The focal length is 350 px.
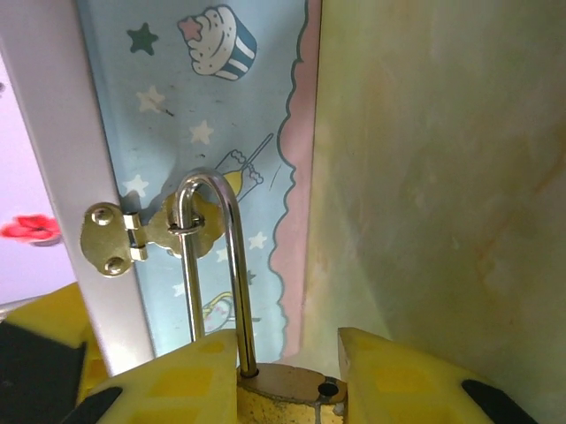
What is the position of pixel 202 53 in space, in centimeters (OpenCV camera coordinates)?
(-2.4, -4.6, 9.9)

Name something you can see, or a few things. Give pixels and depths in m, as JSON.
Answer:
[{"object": "silvery shackle", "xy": [236, 265], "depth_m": 0.086}, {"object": "small brass clasp", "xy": [110, 240], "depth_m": 0.107}]

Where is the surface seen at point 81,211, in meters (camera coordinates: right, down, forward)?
(-0.060, 0.000, 0.101)

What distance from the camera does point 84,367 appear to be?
0.131 metres

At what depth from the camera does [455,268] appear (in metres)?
0.067

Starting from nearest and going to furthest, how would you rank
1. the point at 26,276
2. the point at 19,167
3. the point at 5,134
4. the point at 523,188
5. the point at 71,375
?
the point at 523,188, the point at 71,375, the point at 5,134, the point at 19,167, the point at 26,276

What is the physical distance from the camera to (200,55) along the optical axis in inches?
3.91

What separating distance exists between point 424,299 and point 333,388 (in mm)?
30

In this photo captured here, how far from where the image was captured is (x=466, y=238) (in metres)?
0.063

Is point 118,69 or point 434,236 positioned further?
point 118,69

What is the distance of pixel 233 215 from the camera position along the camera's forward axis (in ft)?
0.290

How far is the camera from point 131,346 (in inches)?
4.90

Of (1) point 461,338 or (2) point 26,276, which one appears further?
(2) point 26,276

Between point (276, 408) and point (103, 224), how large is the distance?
7.3cm

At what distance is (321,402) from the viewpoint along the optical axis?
74 millimetres

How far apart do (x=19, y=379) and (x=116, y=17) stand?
131 millimetres

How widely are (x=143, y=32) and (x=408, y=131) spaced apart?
0.074m

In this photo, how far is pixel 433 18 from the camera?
0.061 meters
